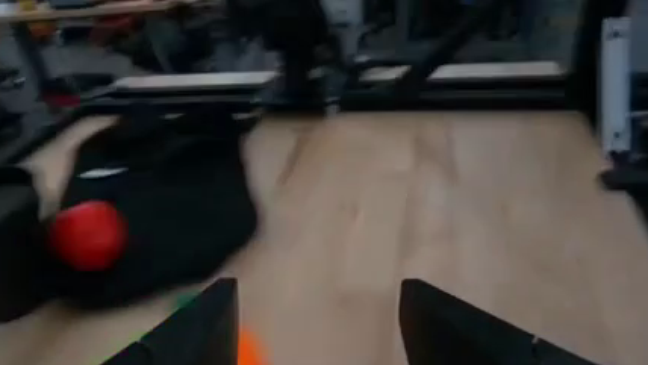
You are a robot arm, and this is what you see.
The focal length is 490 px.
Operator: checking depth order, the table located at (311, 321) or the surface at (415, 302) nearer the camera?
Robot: surface at (415, 302)
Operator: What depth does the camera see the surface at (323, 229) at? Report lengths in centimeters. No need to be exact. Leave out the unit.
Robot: 48
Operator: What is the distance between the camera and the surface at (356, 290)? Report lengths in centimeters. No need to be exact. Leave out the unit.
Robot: 40
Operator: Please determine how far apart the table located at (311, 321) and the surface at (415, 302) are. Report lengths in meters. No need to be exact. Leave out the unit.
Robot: 0.29
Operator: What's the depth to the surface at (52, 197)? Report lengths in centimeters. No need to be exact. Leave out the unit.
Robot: 56
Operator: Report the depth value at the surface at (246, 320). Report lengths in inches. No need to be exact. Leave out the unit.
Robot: 15
